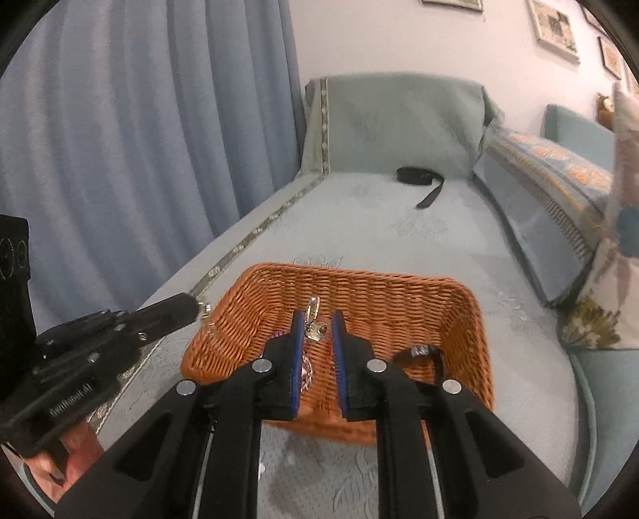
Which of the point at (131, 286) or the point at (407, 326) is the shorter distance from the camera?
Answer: The point at (407, 326)
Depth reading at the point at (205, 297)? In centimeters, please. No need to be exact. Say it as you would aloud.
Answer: Thirty-nine centimetres
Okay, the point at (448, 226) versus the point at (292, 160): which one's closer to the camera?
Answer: The point at (448, 226)
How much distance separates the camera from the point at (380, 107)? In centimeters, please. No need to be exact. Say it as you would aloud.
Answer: Eighty-four centimetres
